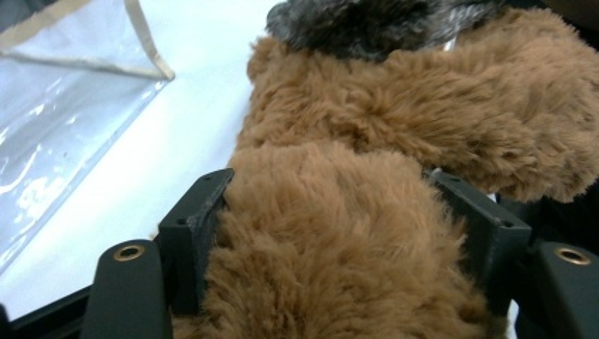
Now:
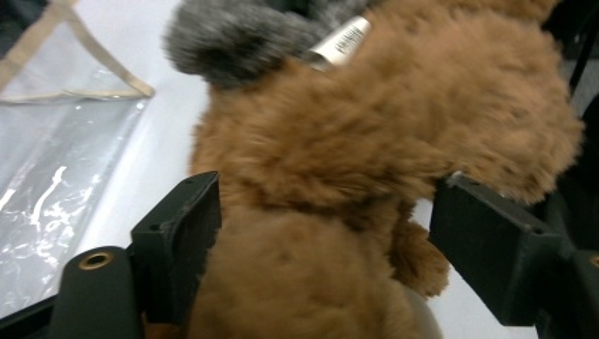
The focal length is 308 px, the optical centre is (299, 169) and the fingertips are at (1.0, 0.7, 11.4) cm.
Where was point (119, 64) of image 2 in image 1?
[152, 40]
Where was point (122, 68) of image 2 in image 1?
[152, 45]
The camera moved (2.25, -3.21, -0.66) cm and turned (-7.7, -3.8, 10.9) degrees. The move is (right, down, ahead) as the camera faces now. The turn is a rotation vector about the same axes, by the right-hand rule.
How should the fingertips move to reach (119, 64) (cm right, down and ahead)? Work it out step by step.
Same point in image 1: (152, 40)
Lens distortion: small
Without the rotation = (152, 40) rotated by (7.7, 3.8, -10.9) degrees = (142, 24)
Shift in y = 24 - 64 = -40 px
Pixels from centre = 24 - 169 = -145 px
Depth = (focal length × move down - pixels from centre × move ahead) / shift = (308 × (-3.21) - (-145) × (-0.66)) / (-40) = (-988.68 - 95.7) / (-40) = -1084.38 / (-40) = 27.1 cm
Right of the camera ≈ -16.1 cm
Down from the camera ≈ -9.4 cm
From the fingertips = (right, down, depth) - fingertips = (-16.1, -9.4, 27.1) - (1.0, 0.7, 11.4) = (-17.1, -10.1, 15.7) cm
Between the fingers? no
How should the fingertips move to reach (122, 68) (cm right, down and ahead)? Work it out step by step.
Same point in image 1: (152, 45)
Lens distortion: small
Without the rotation = (152, 45) rotated by (7.7, 3.8, -10.9) degrees = (144, 29)
Shift in y = 29 - 68 = -39 px
Pixels from centre = 29 - 169 = -140 px
Depth = (focal length × move down - pixels from centre × move ahead) / shift = (308 × (-3.21) - (-140) × (-0.66)) / (-39) = (-988.68 - 92.4) / (-39) = -1081.08 / (-39) = 27.7 cm
Right of the camera ≈ -16.1 cm
Down from the camera ≈ -9.2 cm
From the fingertips = (right, down, depth) - fingertips = (-16.1, -9.2, 27.7) - (1.0, 0.7, 11.4) = (-17.1, -9.9, 16.3) cm
Between the fingers? no
